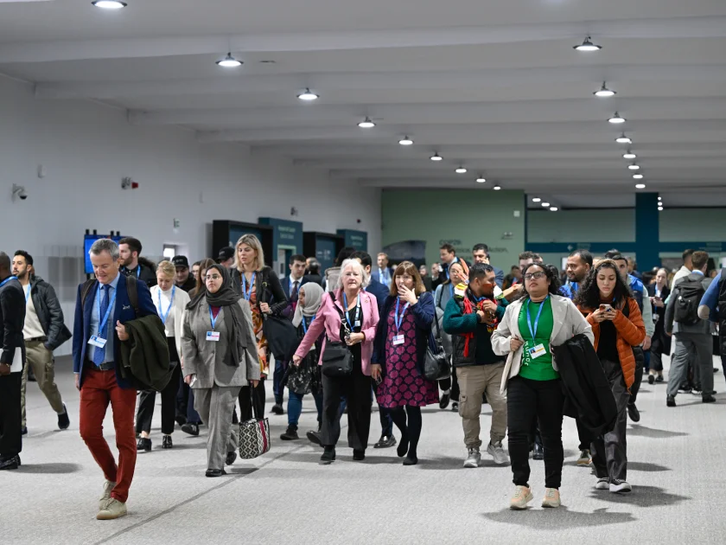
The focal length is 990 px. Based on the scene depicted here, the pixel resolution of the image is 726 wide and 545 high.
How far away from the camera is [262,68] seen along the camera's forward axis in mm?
13004

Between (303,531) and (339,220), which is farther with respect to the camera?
(339,220)

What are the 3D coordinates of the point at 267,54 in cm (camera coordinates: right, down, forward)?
(-116, -265, 1206)

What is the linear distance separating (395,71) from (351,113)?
3.33 metres

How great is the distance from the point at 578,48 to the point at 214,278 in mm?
5735

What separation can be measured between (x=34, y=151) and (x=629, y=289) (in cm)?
1030

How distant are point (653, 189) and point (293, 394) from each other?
25.3 metres

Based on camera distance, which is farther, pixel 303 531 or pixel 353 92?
pixel 353 92

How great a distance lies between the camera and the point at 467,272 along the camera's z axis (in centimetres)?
929

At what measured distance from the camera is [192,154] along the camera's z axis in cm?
1965

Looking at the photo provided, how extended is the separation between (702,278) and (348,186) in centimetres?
1848

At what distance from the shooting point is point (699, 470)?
7234mm

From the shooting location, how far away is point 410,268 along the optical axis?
7.73 meters

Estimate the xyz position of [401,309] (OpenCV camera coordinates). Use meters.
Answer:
(0.30, 0.28, 7.66)

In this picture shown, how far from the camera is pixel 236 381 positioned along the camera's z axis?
6.93m

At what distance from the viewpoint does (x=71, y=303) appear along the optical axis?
15.7 m

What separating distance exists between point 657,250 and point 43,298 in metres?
27.6

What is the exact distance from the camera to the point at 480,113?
643 inches

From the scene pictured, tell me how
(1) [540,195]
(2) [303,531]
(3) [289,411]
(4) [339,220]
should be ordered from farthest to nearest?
(1) [540,195]
(4) [339,220]
(3) [289,411]
(2) [303,531]

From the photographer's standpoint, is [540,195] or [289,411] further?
[540,195]

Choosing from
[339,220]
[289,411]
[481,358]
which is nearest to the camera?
[481,358]

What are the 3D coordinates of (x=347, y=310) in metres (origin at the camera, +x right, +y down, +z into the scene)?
(-0.13, 0.29, 7.76)

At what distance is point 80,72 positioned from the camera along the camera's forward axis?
43.7 feet
